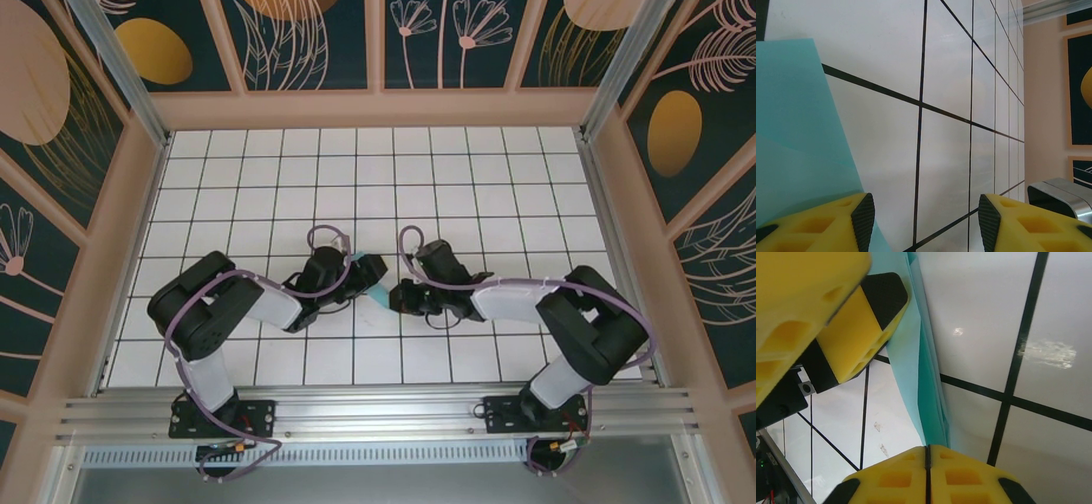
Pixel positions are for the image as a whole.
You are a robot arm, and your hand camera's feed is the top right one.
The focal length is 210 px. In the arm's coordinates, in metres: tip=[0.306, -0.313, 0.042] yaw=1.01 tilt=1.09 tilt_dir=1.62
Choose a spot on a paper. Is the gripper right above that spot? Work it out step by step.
Paper: pixel (792, 136)
Going straight down, the gripper lands at: (872, 193)
Error right in the image ≈ -0.042 m
Error up in the image ≈ 0.029 m
Image right, in the arm's axes = (cos(yaw), sin(yaw)) = (cos(1.01), sin(1.01)) = (0.532, 0.847)
Image up, in the arm's axes = (-sin(yaw), cos(yaw)) = (-0.847, 0.532)
Move = error right * image right + error up * image up = -0.042 * (0.532, 0.847) + 0.029 * (-0.847, 0.532) = (-0.047, -0.020) m
Target = tip + move = (0.306, -0.313) + (-0.047, -0.020) = (0.259, -0.333) m
Distance to move = sqrt((-0.047)^2 + (-0.020)^2) = 0.051 m
Lined up (within 0.02 m)? 0.051 >= 0.02, so no
